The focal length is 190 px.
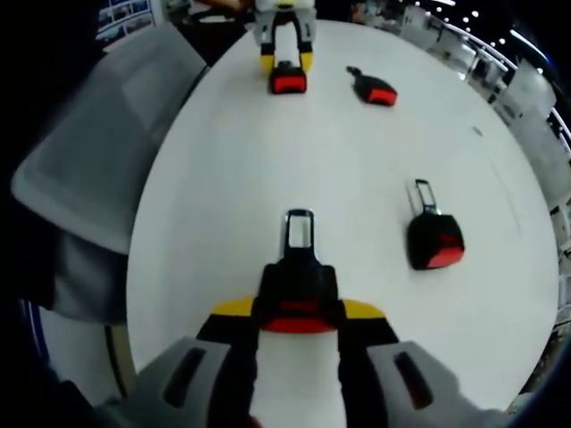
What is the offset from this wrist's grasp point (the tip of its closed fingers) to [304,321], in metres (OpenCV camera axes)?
(0.004, 0.002, -0.022)

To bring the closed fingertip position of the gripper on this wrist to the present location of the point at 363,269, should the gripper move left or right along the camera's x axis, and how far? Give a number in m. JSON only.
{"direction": "right", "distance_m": 0.051}

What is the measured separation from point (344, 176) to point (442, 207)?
116mm

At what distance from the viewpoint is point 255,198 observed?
0.159m

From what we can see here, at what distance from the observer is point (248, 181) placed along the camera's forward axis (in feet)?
0.547

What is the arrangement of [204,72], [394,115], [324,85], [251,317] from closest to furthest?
[251,317] < [394,115] < [324,85] < [204,72]

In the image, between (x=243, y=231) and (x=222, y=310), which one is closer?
(x=222, y=310)

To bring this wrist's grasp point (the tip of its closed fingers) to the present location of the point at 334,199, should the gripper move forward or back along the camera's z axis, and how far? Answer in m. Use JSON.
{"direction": "forward", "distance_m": 0.033}

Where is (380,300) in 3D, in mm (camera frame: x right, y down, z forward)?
(68, 63, 123)

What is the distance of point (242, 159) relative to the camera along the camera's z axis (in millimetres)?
178

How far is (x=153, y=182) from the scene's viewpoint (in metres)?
0.172

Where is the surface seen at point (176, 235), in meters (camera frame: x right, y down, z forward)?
(-0.103, 0.016, 0.147)

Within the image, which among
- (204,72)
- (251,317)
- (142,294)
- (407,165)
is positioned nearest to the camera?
(251,317)

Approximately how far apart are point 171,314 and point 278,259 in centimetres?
10.5

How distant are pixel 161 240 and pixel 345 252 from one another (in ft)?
0.532

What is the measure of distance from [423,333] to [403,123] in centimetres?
25.5

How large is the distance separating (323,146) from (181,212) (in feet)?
0.507

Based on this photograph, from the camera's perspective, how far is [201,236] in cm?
14.6

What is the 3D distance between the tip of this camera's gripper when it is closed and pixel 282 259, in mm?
35

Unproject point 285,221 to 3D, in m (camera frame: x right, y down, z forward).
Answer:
(-0.004, 0.002, 0.150)

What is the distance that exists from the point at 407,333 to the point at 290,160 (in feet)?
0.620

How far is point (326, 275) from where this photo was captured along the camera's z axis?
0.125 m

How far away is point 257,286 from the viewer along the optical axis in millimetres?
131

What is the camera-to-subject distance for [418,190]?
0.161m

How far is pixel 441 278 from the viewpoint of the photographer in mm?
126

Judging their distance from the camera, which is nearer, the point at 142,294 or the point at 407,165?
the point at 142,294
